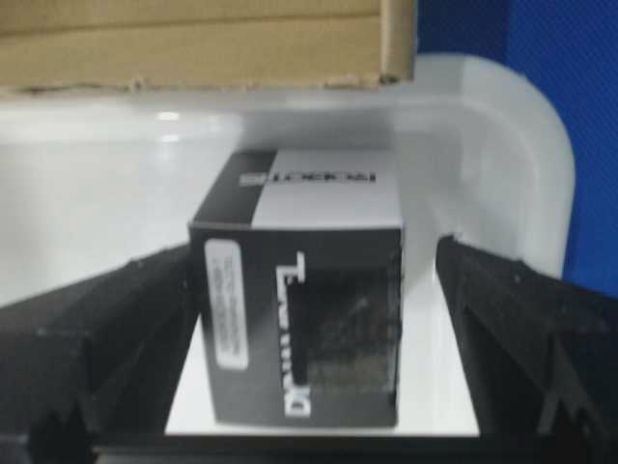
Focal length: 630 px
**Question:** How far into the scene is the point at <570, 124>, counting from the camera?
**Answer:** Depth: 0.175 metres.

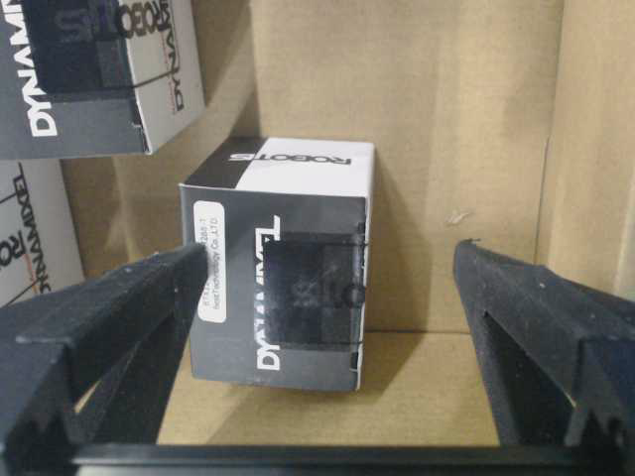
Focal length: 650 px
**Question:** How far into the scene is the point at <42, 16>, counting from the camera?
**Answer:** Depth: 0.146 metres.

